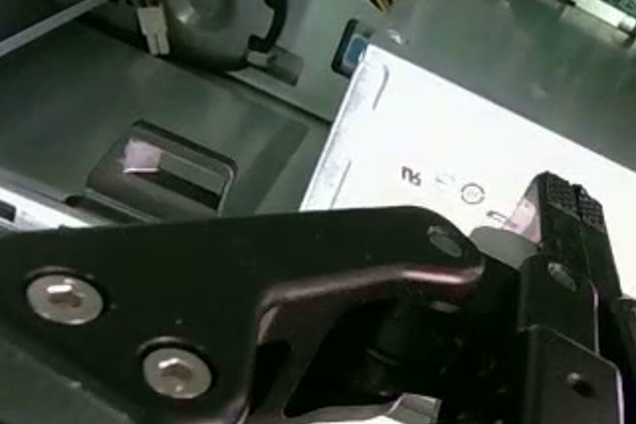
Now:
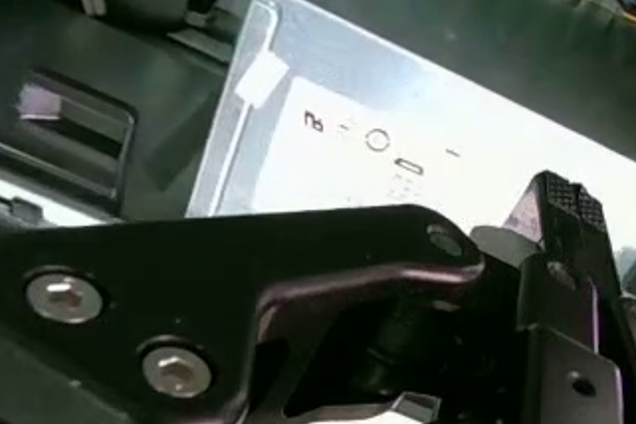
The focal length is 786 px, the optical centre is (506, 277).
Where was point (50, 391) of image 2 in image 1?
on the gripper
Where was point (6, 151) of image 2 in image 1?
[108, 202]
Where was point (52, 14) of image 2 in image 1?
[119, 55]
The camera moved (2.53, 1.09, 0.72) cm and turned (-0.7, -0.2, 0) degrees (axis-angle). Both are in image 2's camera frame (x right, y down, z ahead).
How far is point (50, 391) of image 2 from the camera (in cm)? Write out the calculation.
Same point in image 1: it moves with the camera, so can't triangulate
Depth ~ 6.7 cm
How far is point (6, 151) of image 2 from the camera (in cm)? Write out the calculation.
Same point in image 1: (108, 202)
Lens distortion: too large to triangulate
Depth ~ 21.4 cm
